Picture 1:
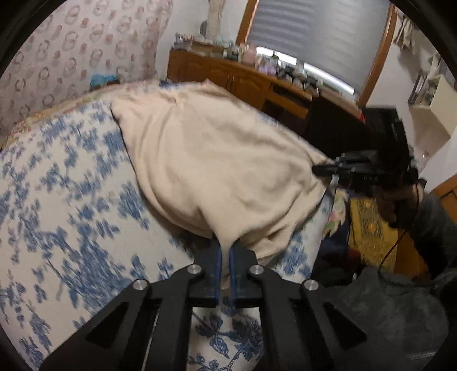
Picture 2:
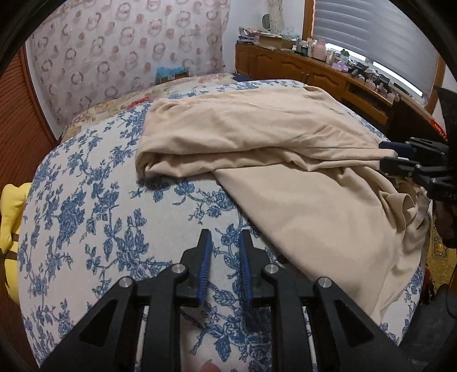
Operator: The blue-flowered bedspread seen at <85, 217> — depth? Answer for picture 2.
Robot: 13.7 centimetres.
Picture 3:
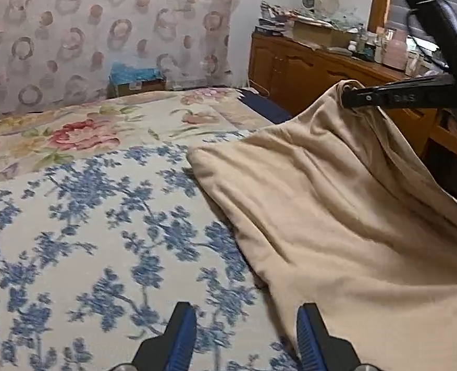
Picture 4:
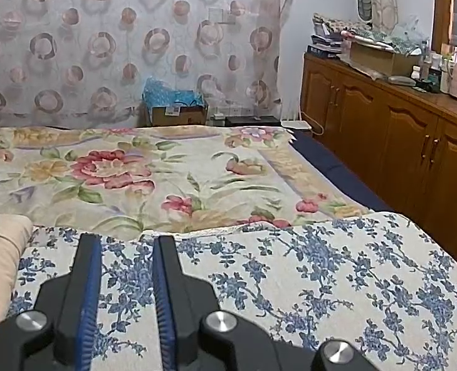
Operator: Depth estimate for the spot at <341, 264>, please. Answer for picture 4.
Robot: Its depth is about 47.0 centimetres.
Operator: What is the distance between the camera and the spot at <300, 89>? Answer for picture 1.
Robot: I'd say 113.4 centimetres.
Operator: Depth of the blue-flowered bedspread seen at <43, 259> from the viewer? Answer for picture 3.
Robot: Its depth is about 23.2 centimetres.
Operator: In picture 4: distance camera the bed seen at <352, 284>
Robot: Depth: 43.8 centimetres.
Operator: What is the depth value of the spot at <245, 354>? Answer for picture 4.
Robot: 7.3 centimetres from the camera.
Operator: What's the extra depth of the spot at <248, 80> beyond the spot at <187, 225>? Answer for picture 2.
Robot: The gap is 105.8 centimetres.
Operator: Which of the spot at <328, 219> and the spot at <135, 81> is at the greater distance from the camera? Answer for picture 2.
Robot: That would be the spot at <135, 81>.
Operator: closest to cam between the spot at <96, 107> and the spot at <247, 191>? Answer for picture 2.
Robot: The spot at <247, 191>, by the look of it.
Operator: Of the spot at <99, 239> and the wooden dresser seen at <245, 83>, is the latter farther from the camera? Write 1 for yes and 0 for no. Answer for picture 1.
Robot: 1
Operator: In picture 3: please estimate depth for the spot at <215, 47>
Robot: Looks like 212.9 centimetres.
